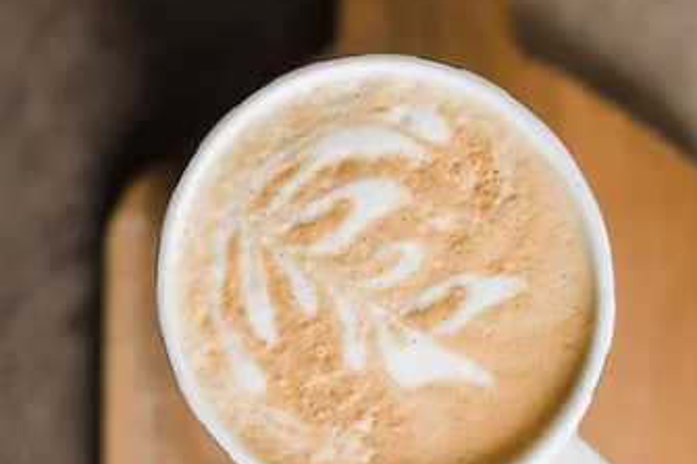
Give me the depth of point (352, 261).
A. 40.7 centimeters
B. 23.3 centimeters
A
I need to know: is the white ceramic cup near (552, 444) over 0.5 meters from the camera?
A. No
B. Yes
A
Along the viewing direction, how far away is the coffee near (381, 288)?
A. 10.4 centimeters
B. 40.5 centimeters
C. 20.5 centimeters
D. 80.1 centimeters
B
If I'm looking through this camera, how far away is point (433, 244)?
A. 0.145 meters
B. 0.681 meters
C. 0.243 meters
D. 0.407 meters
D
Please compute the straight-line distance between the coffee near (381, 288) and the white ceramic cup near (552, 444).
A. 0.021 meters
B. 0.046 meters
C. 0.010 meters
B
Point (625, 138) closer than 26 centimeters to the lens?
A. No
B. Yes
A
